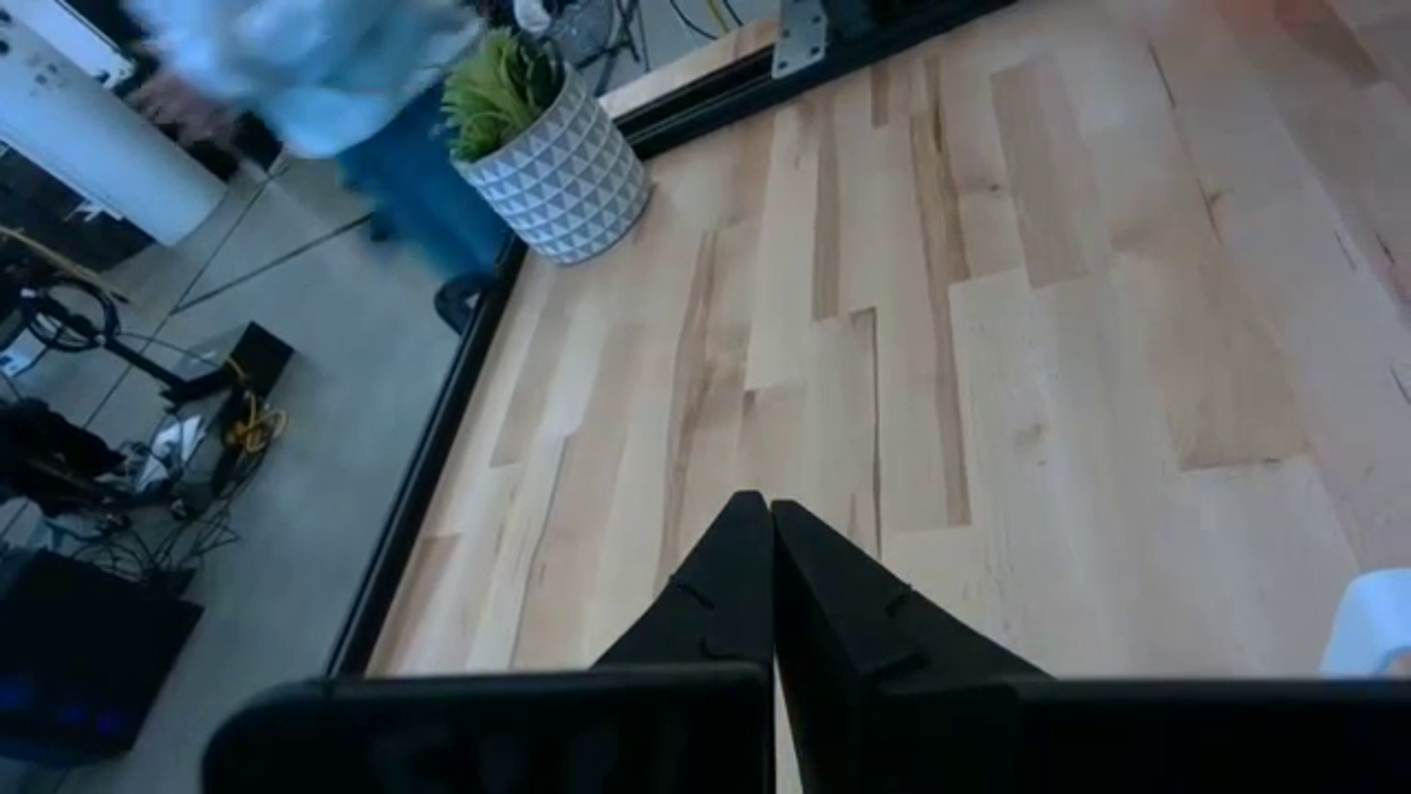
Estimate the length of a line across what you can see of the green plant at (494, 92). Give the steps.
True span ≈ 10.6 cm
Edge pixels: (455, 132), (545, 42)
Apparent span = √((545 - 455)² + (132 - 42)²) = 127 px
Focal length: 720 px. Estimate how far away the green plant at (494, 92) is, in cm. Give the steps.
Depth = focal length · true span / apparent span = 720 · 10.6 / 127 = 60.1 cm
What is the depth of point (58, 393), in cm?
392.8
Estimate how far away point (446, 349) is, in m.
2.576
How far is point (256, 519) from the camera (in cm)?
257.4
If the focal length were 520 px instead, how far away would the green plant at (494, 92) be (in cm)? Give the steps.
Depth = focal length · true span / apparent span = 520 · 10.6 / 127 = 43.4 cm
